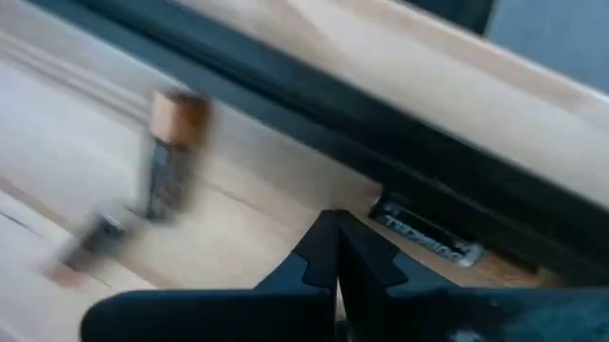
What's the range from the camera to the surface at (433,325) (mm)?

40

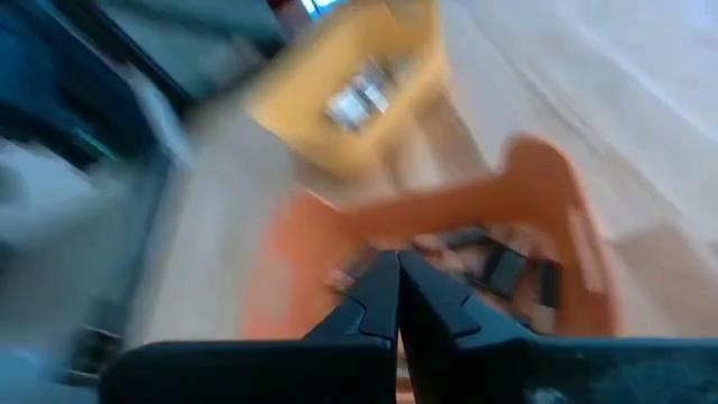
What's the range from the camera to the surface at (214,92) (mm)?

557

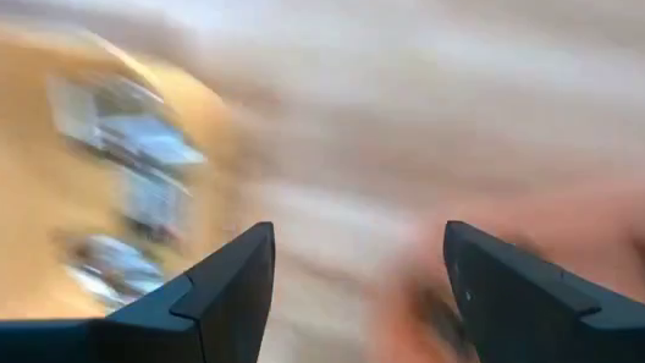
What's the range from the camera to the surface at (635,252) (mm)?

212

